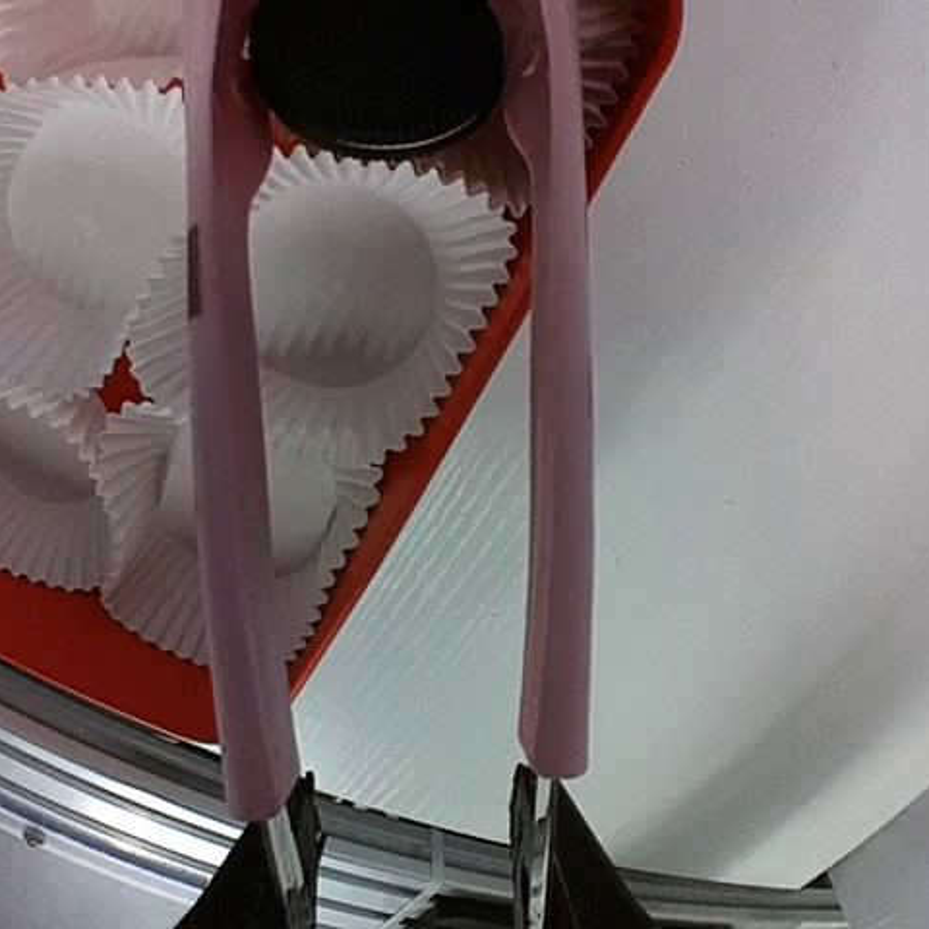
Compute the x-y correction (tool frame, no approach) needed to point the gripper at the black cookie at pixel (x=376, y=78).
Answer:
The offset is 0.5 cm to the left and 10.2 cm up.
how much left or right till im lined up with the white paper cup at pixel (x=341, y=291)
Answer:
Roughly 1.3 cm to the left.
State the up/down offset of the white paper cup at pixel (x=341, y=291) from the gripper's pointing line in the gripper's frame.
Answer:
6.2 cm up.
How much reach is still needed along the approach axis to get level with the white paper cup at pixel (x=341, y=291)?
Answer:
About 7.0 cm.
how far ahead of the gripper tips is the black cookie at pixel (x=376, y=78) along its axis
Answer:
It's 5.1 cm.
